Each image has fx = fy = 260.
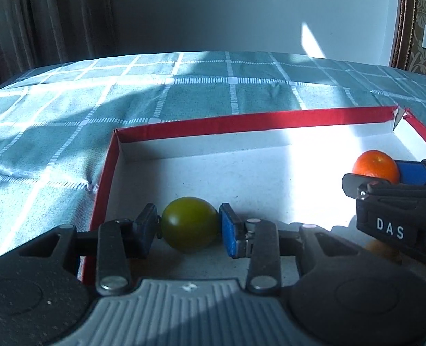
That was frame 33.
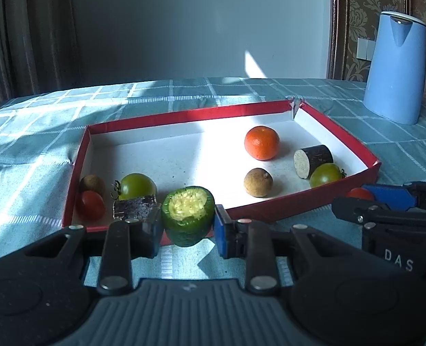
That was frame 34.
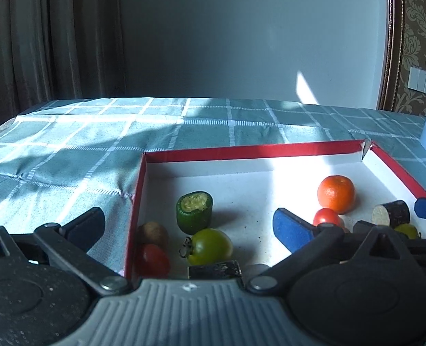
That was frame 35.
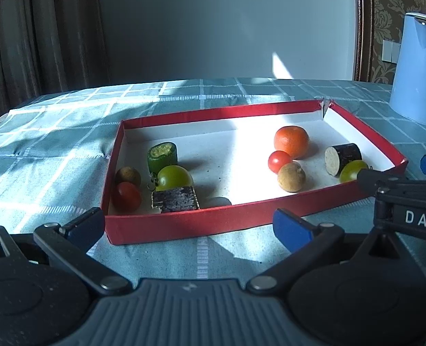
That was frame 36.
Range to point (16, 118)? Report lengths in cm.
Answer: 44.9 cm
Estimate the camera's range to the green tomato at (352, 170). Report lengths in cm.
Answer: 23.6 cm
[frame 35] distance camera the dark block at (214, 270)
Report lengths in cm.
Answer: 15.9 cm
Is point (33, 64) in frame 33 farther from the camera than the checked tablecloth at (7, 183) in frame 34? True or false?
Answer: True
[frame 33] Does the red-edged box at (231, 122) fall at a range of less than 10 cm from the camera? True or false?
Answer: False
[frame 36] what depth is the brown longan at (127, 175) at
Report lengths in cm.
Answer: 23.6 cm
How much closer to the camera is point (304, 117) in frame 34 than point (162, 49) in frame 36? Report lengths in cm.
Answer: 74.2 cm
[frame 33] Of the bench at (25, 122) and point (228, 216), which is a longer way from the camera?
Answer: The bench at (25, 122)
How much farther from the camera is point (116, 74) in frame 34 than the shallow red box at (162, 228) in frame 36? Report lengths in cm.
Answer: 96.9 cm
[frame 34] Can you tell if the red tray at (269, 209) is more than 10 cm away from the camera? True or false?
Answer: True
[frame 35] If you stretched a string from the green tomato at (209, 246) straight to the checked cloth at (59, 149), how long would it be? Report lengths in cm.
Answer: 30.6 cm
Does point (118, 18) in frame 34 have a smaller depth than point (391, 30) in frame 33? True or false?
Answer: False
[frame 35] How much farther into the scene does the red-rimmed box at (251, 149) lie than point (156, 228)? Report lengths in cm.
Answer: 10.9 cm
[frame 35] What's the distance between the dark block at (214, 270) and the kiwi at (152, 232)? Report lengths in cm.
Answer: 6.4 cm
